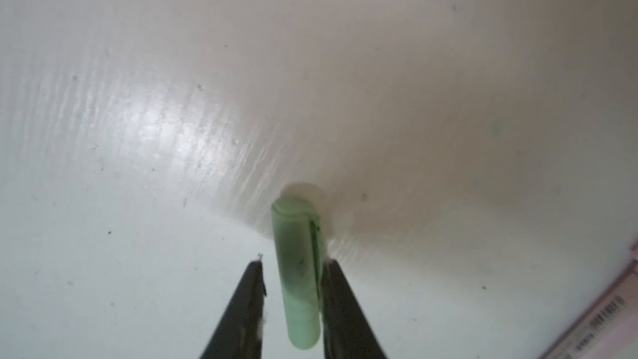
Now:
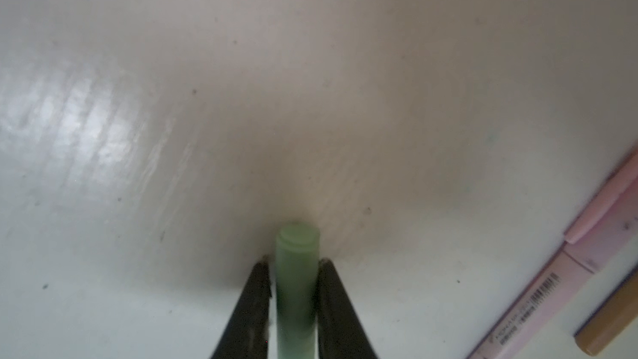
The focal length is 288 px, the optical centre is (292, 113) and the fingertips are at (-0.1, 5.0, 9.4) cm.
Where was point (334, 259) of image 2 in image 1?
[338, 255]
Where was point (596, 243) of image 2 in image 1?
out of view
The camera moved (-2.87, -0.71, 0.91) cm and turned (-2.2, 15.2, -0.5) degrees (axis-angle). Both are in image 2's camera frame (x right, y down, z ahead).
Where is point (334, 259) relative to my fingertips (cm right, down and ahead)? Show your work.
Same point in image 1: (338, 255)
Lens distortion: small
Corrected for the turn = (338, 255) rotated by (2.2, -15.2, 0.5) degrees = (260, 241)
Shift in x = 260 − 334 = -74 px
Pixels from centre = 260 − 292 = -32 px
Depth = (focal length × move right − pixels from centre × move ahead) ÷ shift = (288 × (-2.87) − (-32) × 0.91) ÷ (-74) = (-826.56 − (-29.12)) ÷ (-74) = -797.44 ÷ (-74) = 10.8 cm
Right of the camera ≈ 1.6 cm
Down from the camera ≈ 5.1 cm
Offset = (right, down, depth) − fingertips = (1.6, 5.1, 10.8) − (-0.1, 5.0, 9.4) = (1.7, 0.1, 1.4) cm
Between the fingers? maybe
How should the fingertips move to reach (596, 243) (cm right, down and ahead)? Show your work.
Same point in image 1: out of view, so can't triangulate
Estimated depth ≈ 12.3 cm
Right of the camera ≈ 13.0 cm
Down from the camera ≈ 5.2 cm
Offset = (right, down, depth) − fingertips = (13.0, 5.2, 12.3) − (-0.1, 5.0, 9.4) = (13.1, 0.2, 2.9) cm
Between the fingers? no
